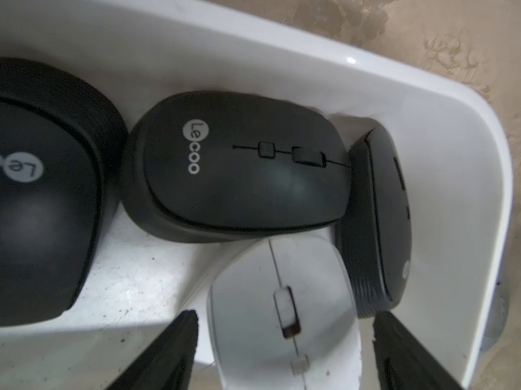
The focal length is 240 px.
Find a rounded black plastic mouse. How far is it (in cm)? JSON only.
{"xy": [40, 132], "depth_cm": 7.4}
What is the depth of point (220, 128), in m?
0.087
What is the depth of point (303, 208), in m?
0.097
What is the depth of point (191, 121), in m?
0.085
